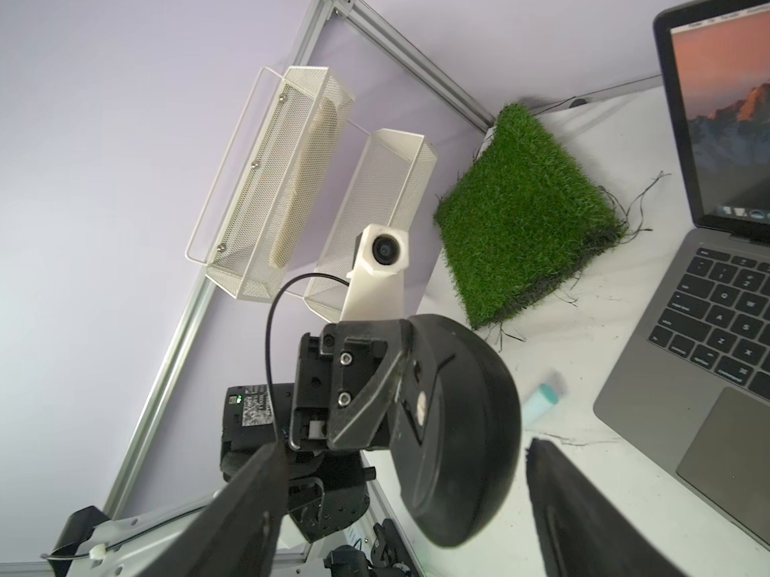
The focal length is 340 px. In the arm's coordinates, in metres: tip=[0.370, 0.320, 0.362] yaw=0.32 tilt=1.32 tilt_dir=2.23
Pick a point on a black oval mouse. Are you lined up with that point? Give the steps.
Black oval mouse: pixel (458, 417)
Where the gripper would land if lowered vertically: (430, 466)
Gap right in the picture ≈ 0.012 m
Gap up in the picture ≈ 0.010 m
Picture right, in the arm's axes = (cos(yaw), sin(yaw)) = (cos(0.32), sin(0.32)) = (0.949, 0.315)
Picture up, in the arm's axes = (-sin(yaw), cos(yaw)) = (-0.315, 0.949)
Move = gap right × picture right + gap up × picture up = 0.012 × (0.949, 0.315) + 0.010 × (-0.315, 0.949) = (0.008, 0.013) m
Goal = tip + move = (0.370, 0.320) + (0.008, 0.013) = (0.378, 0.333) m
Distance to move = √(0.008² + 0.013²) = 0.015 m
Lined up (within 0.02 m)? 0.015 < 0.02, so yes
